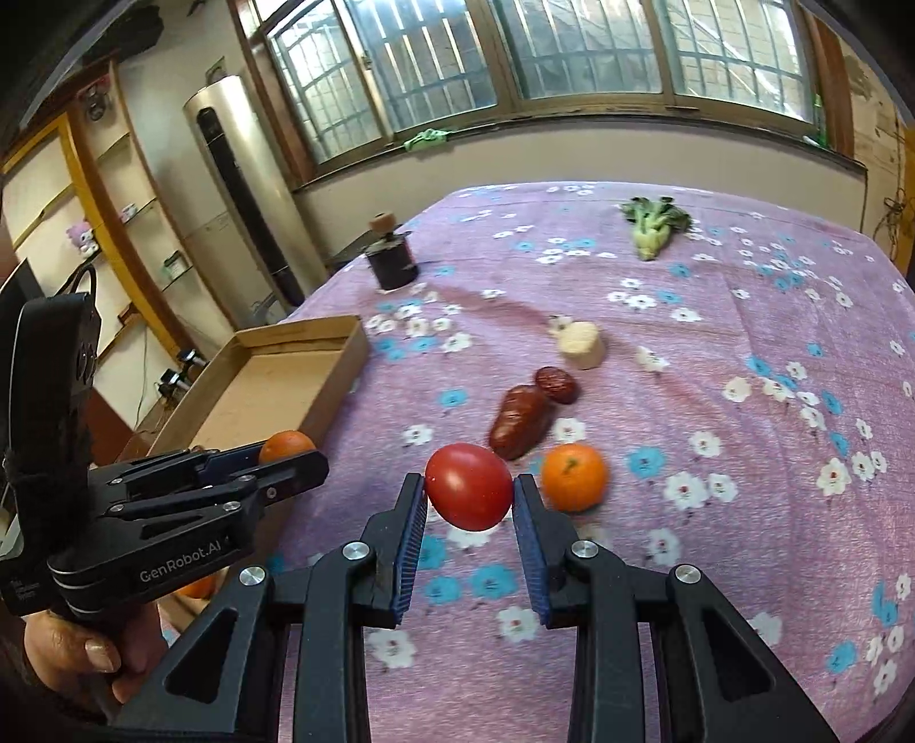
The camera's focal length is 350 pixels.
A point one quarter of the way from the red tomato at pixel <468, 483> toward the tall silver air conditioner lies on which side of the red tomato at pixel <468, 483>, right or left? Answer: Left
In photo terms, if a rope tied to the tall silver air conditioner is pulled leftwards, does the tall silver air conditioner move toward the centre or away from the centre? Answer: Away from the centre
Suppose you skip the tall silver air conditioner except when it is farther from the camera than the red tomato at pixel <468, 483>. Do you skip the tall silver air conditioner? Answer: No
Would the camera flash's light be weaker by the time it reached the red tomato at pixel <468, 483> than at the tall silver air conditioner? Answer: No
